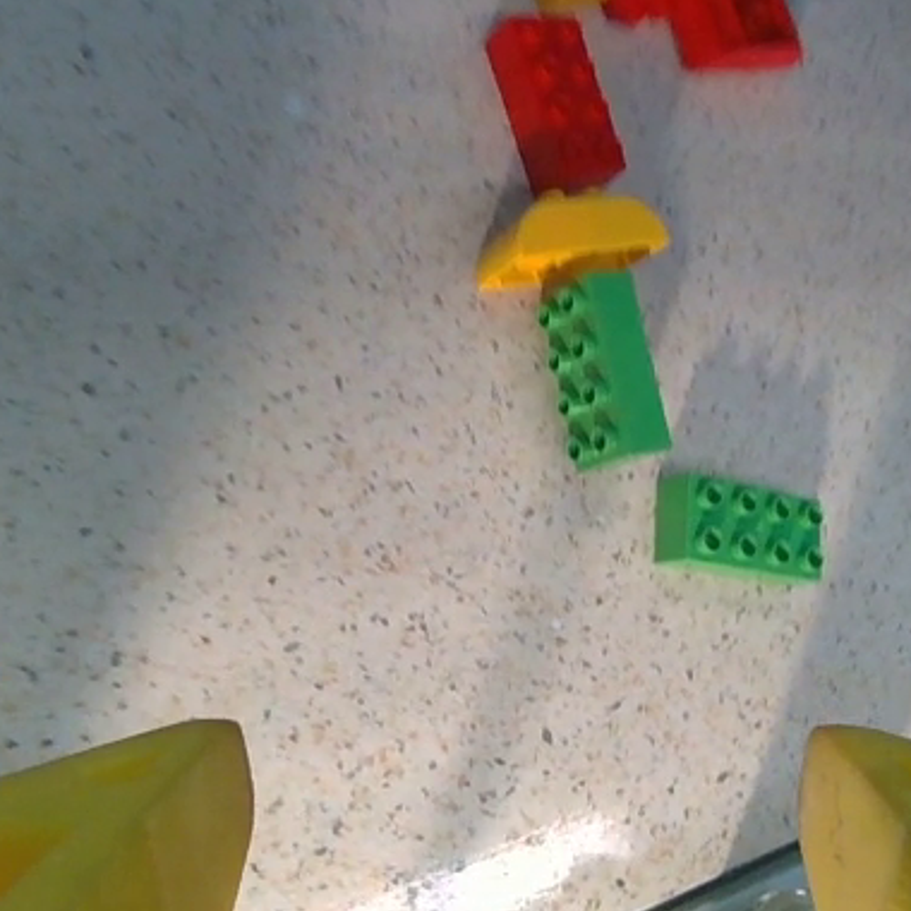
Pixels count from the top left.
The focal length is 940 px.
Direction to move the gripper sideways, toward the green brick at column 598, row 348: right.
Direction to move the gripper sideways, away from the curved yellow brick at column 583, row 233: left.
